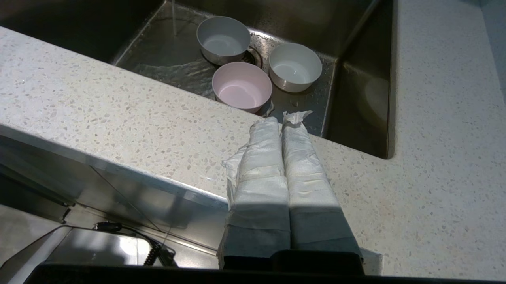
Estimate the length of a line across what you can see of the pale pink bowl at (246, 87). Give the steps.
Physical size ≈ 12.6 cm
Edges: (213, 76), (270, 95)
Size in pixels = √((270 - 213)² + (95 - 76)²) = 60 px
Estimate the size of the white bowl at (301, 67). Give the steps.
Physical size ≈ 12.1 cm
Edges: (269, 67), (321, 67)
Size in pixels = 321 - 269 = 52 px
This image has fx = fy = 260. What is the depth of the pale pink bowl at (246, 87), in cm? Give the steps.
Depth = focal length × physical size / size in pixels = 260 × 12.6 / 60 = 54.6 cm
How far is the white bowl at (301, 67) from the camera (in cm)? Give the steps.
Depth = focal length × physical size / size in pixels = 260 × 12.1 / 52 = 60.5 cm
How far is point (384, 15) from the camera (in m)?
0.453
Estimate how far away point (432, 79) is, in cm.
34.3
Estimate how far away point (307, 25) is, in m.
0.594
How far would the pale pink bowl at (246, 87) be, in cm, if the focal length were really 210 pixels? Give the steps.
Depth = focal length × physical size / size in pixels = 210 × 12.6 / 60 = 44.1 cm
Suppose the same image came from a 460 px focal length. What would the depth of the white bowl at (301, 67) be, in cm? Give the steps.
Depth = focal length × physical size / size in pixels = 460 × 12.1 / 52 = 107.0 cm
